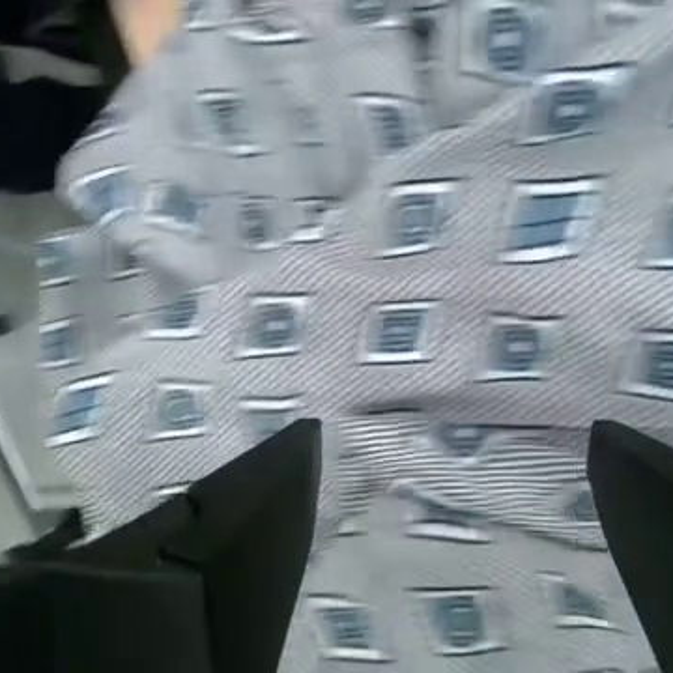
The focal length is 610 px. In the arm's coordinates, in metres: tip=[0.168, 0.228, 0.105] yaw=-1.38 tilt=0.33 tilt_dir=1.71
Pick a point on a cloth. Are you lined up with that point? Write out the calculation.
Cloth: at (550, 281)
Going straight down, the gripper lands at: (486, 386)
Offset right in the image: about 0.011 m
Offset up in the image: about 0.024 m
Image right, in the arm's axes = (cos(yaw), sin(yaw)) = (cos(-1.38), sin(-1.38)) = (0.190, -0.982)
Image up, in the arm's axes = (-sin(yaw), cos(yaw)) = (0.982, 0.190)
Move = offset right * image right + offset up * image up = 0.011 * (0.190, -0.982) + 0.024 * (0.982, 0.190) = (0.026, -0.006) m
Target = tip + move = (0.168, 0.228) + (0.026, -0.006) = (0.194, 0.222) m
Length of the move = sqrt(0.026^2 + (-0.006)^2) = 0.027 m
Lined up (within 0.02 m)? 0.027 >= 0.02, so no
